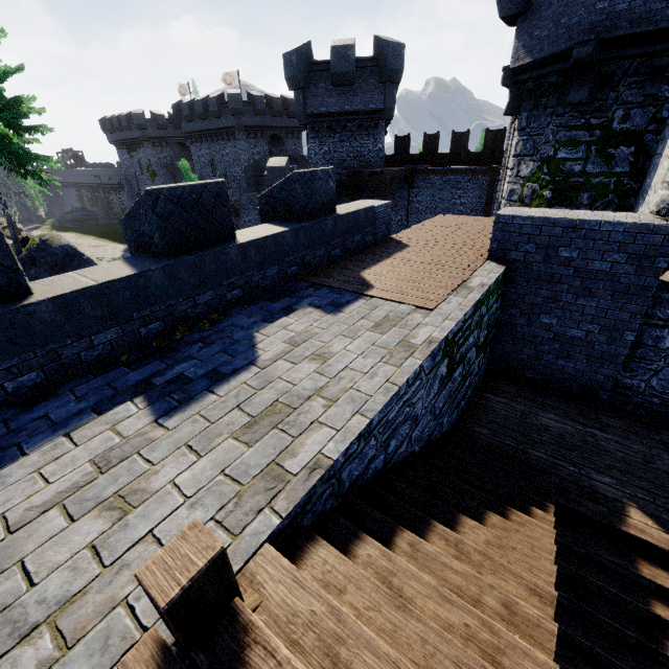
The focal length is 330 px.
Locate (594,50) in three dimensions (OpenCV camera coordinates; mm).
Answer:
(6486, -7086, 8352)

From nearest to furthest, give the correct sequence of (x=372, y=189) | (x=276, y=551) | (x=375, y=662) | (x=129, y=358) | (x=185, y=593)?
(x=185, y=593), (x=375, y=662), (x=276, y=551), (x=129, y=358), (x=372, y=189)

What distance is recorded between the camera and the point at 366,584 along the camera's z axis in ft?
7.41

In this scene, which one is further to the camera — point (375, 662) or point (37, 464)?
point (37, 464)

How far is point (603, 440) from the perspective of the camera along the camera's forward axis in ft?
21.5

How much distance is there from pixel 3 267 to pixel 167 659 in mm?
4146

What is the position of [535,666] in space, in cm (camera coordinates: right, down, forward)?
(122, 201, 202)

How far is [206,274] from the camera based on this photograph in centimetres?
536

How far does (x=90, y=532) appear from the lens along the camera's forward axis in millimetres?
2475

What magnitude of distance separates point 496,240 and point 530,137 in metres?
6.64

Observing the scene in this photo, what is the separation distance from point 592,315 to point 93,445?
28.3 ft

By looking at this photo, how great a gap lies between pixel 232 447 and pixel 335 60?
23.0 metres

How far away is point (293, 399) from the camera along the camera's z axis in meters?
3.68

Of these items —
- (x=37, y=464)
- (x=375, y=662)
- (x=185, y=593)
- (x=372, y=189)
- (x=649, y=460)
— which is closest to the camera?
(x=185, y=593)

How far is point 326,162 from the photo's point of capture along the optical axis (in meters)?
22.5

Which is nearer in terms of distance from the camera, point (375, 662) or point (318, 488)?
point (375, 662)

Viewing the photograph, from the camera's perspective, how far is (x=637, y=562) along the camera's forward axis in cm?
483

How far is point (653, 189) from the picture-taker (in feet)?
22.0

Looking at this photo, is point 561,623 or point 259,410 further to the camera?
point 561,623

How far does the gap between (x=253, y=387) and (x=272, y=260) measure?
127 inches

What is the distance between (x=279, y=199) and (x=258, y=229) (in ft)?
3.32

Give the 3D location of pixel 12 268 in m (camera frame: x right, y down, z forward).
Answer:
(-3.58, -0.74, 3.71)

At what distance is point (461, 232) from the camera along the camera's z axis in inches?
393
